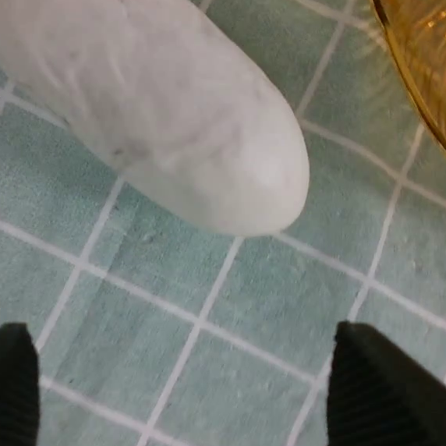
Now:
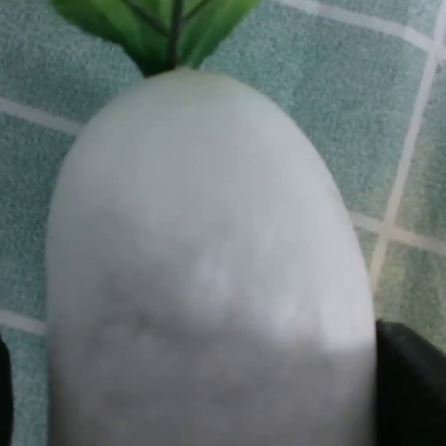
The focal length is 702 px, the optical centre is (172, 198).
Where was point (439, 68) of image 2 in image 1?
out of view
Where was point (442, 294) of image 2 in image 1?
out of view
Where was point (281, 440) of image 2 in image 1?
out of view
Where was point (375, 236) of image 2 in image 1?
out of view
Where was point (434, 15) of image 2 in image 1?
out of view
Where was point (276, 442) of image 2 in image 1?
out of view
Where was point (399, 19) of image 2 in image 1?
out of view
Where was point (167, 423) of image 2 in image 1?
out of view
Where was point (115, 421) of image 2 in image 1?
out of view
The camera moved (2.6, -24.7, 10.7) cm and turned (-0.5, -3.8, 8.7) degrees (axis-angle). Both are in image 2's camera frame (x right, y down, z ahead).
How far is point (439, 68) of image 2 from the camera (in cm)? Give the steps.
Match in image 1: out of view, so can't triangulate
Estimated depth ≈ 15.3 cm
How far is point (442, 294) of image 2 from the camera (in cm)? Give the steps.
Match in image 1: out of view, so can't triangulate
Estimated depth ≈ 15.1 cm
